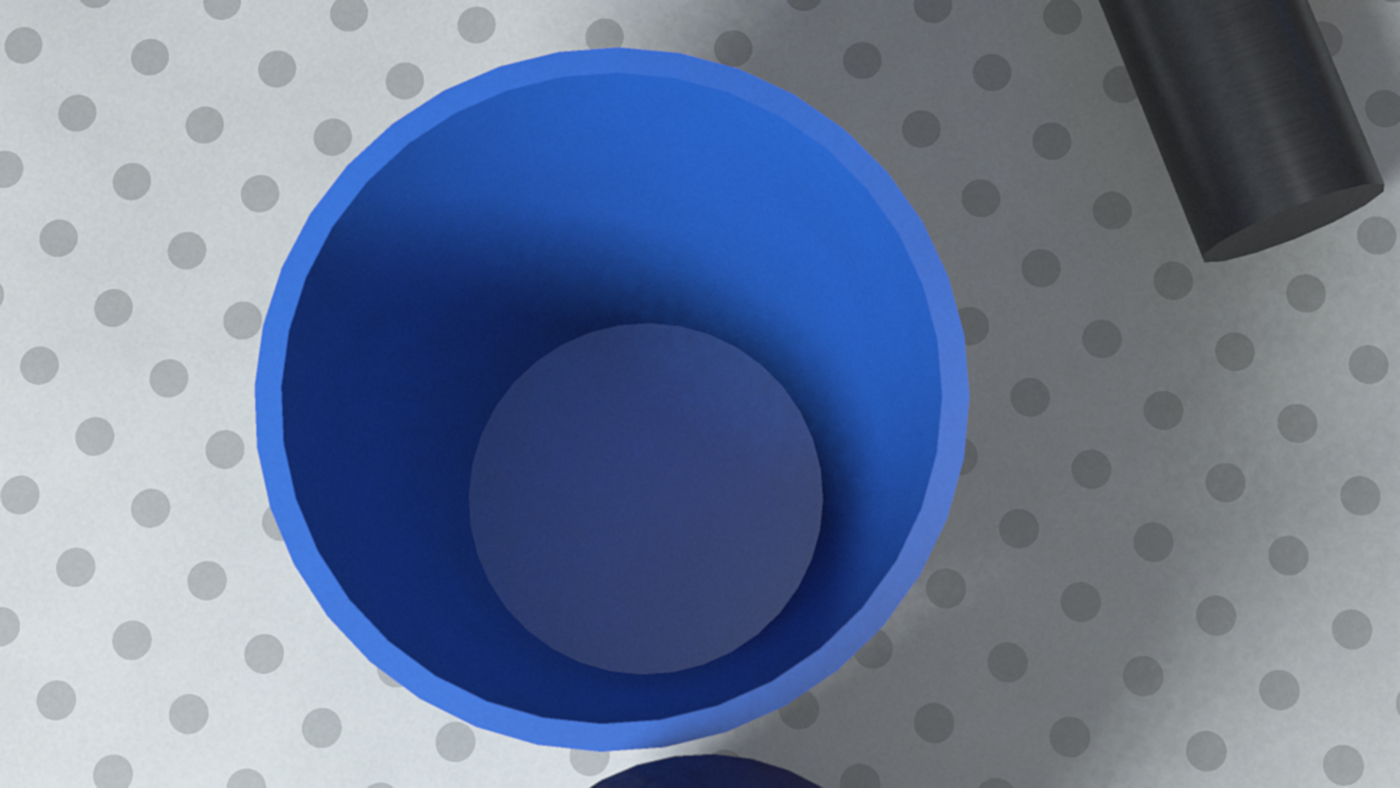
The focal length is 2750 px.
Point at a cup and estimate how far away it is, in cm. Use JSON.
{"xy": [611, 399], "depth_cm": 38.9}
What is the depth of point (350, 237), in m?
0.316
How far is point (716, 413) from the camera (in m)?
0.388
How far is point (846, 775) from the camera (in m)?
0.382
